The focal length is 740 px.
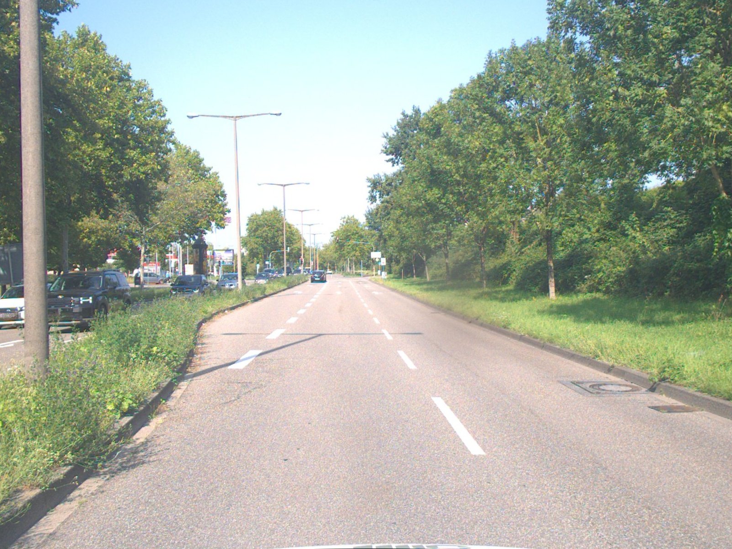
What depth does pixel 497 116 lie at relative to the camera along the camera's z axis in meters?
30.1

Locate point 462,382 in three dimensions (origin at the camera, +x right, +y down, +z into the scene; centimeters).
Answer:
(138, 148, 1061)

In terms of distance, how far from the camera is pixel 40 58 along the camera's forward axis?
7383mm

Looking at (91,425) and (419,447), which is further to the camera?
(419,447)

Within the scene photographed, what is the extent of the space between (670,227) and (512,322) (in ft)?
38.9

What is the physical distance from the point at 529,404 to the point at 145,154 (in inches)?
1374

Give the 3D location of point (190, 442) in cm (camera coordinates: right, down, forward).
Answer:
(-163, 147, 685)

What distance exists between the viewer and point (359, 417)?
8110 millimetres

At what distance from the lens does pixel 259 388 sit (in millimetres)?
10037

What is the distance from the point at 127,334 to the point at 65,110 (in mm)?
19281

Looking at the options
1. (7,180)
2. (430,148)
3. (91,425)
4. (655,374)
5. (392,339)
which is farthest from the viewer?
(430,148)

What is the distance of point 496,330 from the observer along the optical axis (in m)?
20.7

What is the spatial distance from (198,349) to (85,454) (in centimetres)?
990

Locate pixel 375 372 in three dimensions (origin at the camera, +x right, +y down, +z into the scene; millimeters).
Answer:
(154, 1485, 11806)

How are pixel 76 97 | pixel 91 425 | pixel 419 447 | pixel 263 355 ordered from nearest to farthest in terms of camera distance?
1. pixel 91 425
2. pixel 419 447
3. pixel 263 355
4. pixel 76 97

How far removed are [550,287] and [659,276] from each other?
21.6ft

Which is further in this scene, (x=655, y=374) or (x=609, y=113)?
(x=609, y=113)

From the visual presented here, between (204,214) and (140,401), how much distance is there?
51235mm

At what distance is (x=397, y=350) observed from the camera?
50.1ft

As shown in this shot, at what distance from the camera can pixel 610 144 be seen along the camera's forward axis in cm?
1508

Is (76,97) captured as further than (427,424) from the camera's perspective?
Yes

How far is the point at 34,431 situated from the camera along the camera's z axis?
5435 millimetres

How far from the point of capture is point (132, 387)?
7651 millimetres
